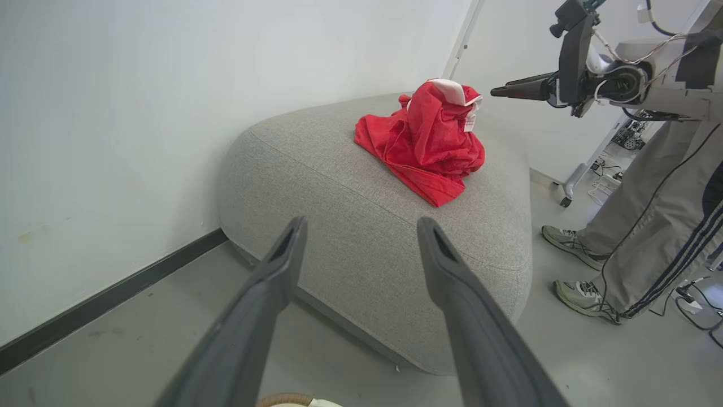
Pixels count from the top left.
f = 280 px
pixel (x=304, y=107) distance to camera: 68.9 cm
pixel (x=512, y=225) depth from viewpoint: 43.8 cm
sensor-to-pixel (x=342, y=118) distance: 56.1 cm
distance between pixel (x=210, y=50) and pixel (x=512, y=225): 55.5 cm
